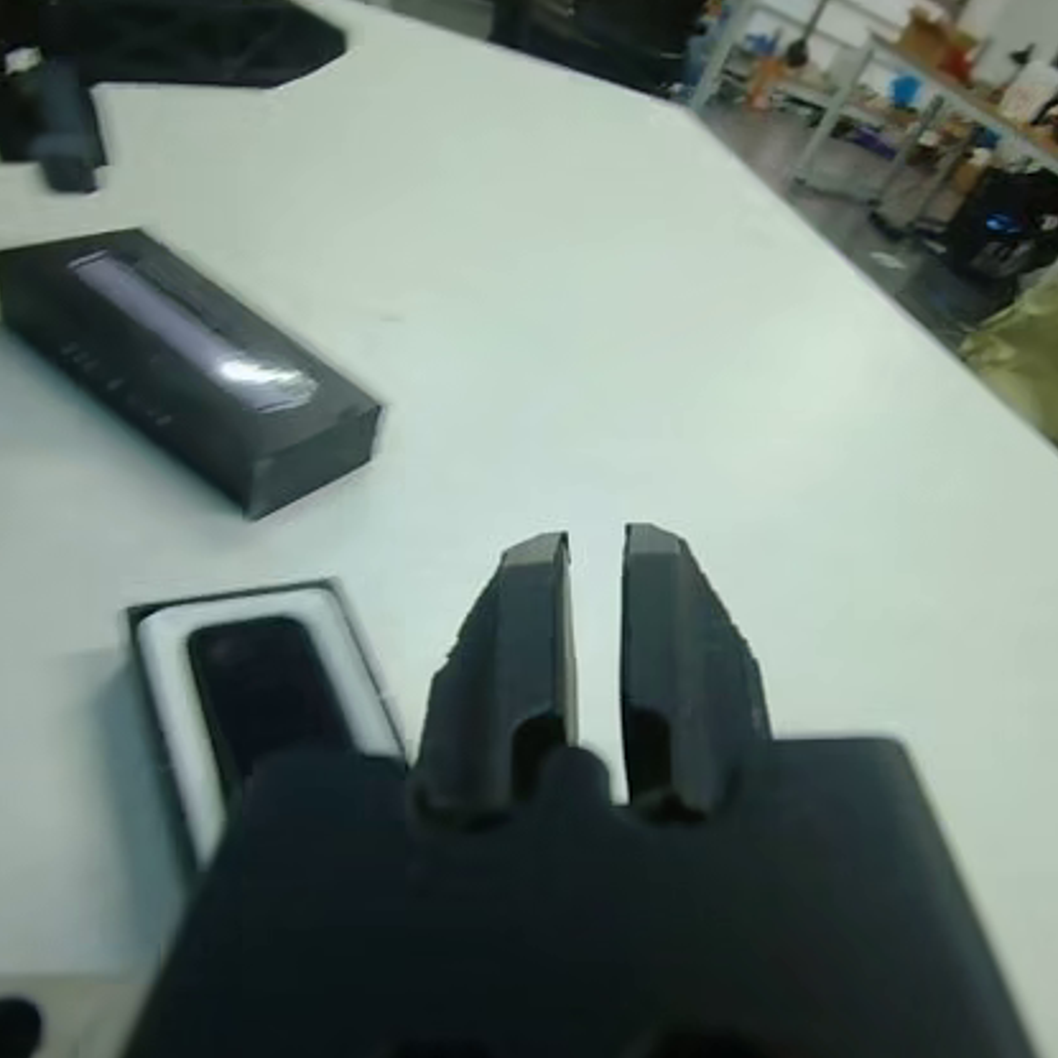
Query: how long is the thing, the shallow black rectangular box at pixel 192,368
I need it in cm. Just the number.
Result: 11.5
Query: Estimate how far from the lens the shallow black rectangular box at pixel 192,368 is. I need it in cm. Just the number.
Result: 22.2
